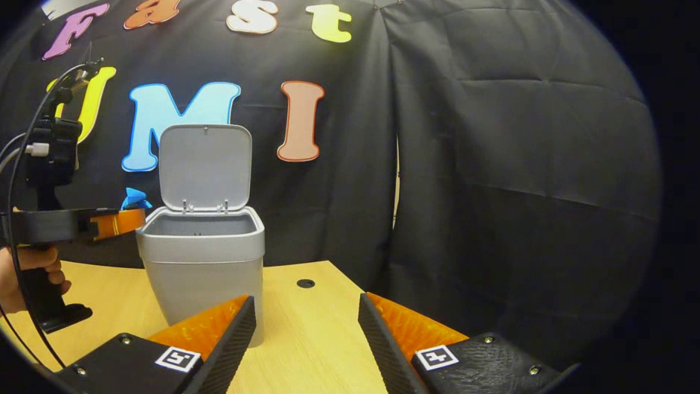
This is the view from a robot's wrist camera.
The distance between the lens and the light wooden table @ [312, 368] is 29.2 cm.
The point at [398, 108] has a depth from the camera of 78.9 cm.
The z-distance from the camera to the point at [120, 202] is 43.5 cm.
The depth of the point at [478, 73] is 53.0 cm.
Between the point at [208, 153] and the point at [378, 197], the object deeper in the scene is the point at [378, 197].
